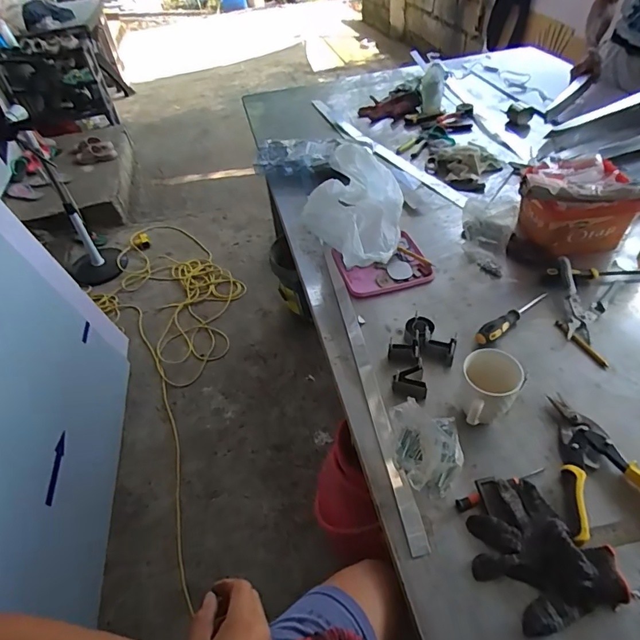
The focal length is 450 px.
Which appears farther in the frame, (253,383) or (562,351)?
(253,383)

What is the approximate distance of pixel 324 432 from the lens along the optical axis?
1.567 meters

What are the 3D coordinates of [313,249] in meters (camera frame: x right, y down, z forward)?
(-0.016, -0.168, 1.076)

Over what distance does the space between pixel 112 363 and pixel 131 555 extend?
2.151 ft

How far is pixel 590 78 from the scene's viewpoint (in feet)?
4.587

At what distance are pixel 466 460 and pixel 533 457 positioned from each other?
0.095 meters

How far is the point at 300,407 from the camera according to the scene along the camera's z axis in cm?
165.6

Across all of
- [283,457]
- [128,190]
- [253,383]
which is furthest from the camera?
[128,190]

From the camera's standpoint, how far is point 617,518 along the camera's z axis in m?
0.601

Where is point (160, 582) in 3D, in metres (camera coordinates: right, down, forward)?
(-0.455, 0.752, 1.285)

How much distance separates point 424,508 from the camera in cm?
62.9

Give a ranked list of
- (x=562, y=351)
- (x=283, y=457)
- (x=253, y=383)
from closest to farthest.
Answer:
(x=562, y=351) < (x=283, y=457) < (x=253, y=383)

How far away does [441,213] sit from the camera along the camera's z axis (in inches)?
44.27

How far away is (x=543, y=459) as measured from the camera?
66.1cm

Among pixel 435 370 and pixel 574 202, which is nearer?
pixel 435 370

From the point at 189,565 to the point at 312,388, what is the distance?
2.257 feet

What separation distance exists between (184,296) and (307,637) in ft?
5.870

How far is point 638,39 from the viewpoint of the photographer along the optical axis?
4.732ft

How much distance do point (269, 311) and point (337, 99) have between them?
2.903 feet

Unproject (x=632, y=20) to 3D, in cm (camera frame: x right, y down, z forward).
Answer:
(100.0, -95.7, 143.8)

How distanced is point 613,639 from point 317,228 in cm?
76.5

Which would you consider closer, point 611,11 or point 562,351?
point 562,351

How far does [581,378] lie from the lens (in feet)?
2.463
